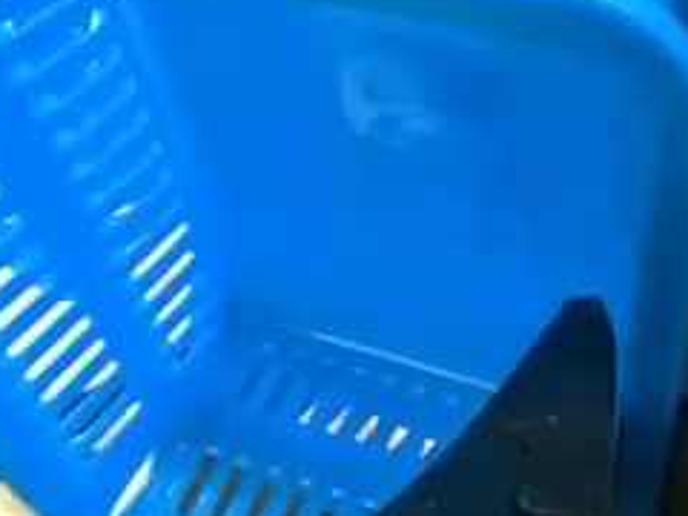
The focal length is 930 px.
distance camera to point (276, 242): 8.6 inches
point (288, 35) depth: 7.1 inches
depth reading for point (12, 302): 7.6 inches
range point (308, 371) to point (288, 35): 3.3 inches
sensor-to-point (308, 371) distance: 9.0 inches
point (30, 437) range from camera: 7.9 inches
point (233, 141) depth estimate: 8.1 inches
